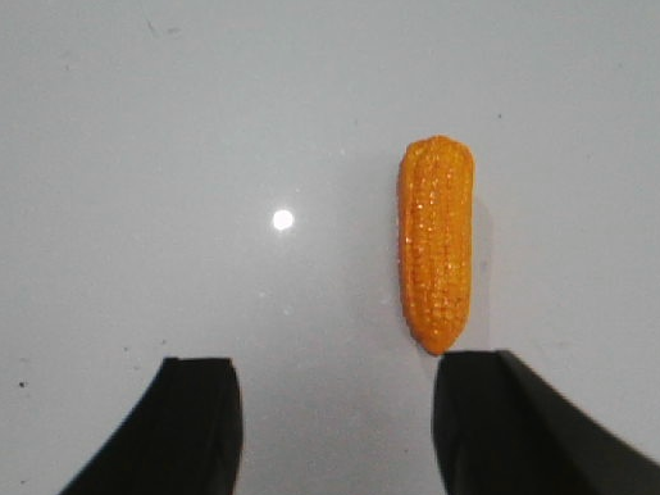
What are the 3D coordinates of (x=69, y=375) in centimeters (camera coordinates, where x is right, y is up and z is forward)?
(-15.6, -7.6, 38.1)

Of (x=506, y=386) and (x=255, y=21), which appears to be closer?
(x=506, y=386)

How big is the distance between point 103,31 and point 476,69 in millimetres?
312

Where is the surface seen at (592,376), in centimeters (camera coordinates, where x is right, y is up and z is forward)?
(14.1, -6.9, 34.5)

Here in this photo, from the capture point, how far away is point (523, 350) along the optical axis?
35.6cm

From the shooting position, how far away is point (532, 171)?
1.352ft

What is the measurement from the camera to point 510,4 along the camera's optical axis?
0.488 meters

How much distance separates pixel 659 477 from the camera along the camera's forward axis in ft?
0.250

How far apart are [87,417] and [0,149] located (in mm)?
233

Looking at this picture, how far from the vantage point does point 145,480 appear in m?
0.080

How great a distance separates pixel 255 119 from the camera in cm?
46.3

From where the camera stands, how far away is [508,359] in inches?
4.17

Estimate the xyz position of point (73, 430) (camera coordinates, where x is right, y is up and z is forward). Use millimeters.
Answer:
(-147, -104, 365)

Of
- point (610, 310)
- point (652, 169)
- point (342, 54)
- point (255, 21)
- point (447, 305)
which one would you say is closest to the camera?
point (447, 305)

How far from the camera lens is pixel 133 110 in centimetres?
48.2

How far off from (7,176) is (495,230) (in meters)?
0.350

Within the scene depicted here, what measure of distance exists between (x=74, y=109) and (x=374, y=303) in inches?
11.33

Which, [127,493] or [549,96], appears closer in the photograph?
[127,493]

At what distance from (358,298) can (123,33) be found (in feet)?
1.045

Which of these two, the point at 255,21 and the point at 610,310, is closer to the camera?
the point at 610,310

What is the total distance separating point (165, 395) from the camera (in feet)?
0.319

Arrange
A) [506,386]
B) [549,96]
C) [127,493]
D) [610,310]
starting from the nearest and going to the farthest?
[127,493] < [506,386] < [610,310] < [549,96]

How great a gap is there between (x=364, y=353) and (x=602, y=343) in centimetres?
13.1
